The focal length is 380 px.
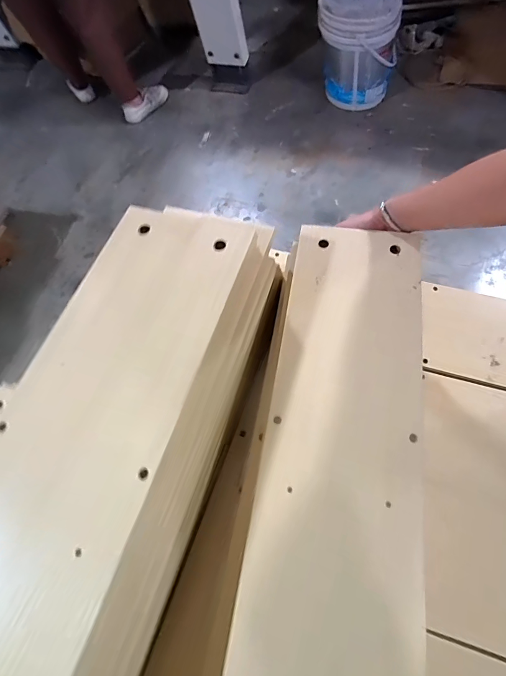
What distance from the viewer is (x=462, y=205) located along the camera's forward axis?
0.378 meters

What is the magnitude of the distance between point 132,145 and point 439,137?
1345 millimetres

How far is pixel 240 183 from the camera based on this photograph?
4.653ft

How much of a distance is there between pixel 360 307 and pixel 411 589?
11.13 inches

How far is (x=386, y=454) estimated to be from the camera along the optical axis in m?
0.429

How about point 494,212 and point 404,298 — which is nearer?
point 494,212

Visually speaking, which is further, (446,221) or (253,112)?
(253,112)

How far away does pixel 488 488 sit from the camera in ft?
1.850

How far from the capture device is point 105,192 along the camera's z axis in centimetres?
153.2

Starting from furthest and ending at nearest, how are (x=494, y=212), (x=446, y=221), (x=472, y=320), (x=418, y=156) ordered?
1. (x=418, y=156)
2. (x=472, y=320)
3. (x=446, y=221)
4. (x=494, y=212)

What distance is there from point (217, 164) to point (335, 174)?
18.70 inches

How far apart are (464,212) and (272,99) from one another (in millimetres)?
1616

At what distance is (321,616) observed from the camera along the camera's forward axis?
394 millimetres

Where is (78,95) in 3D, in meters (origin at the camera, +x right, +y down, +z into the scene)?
(-0.828, -1.210, 1.815)

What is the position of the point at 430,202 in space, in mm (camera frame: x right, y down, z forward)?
(217, -167, 405)

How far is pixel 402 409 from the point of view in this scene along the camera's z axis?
437 millimetres

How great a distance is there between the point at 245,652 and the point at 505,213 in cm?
47.6

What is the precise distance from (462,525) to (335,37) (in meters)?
1.605

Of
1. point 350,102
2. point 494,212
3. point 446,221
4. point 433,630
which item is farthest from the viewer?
point 350,102

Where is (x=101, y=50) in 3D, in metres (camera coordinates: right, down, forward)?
(-0.611, -1.202, 1.478)

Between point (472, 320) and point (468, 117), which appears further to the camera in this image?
point (468, 117)

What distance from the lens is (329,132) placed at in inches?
58.50

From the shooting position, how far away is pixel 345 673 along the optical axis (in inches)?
14.83
